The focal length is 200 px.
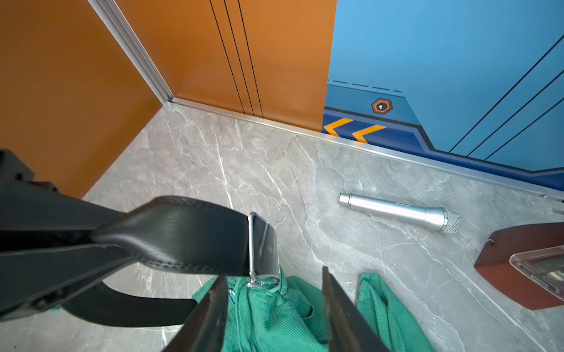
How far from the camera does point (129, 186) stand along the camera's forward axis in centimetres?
57.8

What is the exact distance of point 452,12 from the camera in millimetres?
306

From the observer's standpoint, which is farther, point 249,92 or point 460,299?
point 249,92

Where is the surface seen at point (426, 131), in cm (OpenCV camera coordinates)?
(36.5, -9.0, 47.8)

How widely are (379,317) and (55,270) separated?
43.3 cm

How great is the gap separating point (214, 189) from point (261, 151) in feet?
0.547

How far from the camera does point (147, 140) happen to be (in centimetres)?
65.9

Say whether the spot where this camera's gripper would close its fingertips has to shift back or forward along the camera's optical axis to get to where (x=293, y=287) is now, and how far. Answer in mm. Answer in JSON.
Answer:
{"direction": "forward", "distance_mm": 282}

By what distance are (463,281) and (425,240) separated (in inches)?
3.27

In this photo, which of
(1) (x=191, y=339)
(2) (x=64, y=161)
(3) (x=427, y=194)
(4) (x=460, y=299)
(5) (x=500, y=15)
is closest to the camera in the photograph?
(1) (x=191, y=339)

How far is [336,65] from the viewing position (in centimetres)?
43.8

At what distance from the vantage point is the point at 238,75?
0.569 metres

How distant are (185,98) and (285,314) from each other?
2.464 feet

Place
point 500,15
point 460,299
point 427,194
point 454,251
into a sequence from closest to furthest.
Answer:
point 500,15 < point 460,299 < point 454,251 < point 427,194

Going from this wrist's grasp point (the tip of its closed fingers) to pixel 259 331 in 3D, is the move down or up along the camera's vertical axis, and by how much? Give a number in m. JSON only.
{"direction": "down", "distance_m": 0.170}

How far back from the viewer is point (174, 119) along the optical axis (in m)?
0.695

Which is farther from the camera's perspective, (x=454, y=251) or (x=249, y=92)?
(x=249, y=92)

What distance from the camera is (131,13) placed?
540 millimetres

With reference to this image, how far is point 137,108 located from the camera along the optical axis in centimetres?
69.0

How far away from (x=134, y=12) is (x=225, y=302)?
0.735m

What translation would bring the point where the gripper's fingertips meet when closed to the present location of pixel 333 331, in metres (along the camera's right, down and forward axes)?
(0.023, 0.011, -0.014)

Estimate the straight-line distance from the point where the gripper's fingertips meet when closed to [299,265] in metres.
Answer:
0.360

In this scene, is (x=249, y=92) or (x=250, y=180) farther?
(x=249, y=92)

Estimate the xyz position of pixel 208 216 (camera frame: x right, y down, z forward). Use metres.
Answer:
(-0.038, 0.023, 0.111)

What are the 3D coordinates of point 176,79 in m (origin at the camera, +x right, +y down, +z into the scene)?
(-0.349, -0.301, 0.696)

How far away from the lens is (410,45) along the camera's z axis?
0.358 m

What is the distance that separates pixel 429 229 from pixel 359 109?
300 millimetres
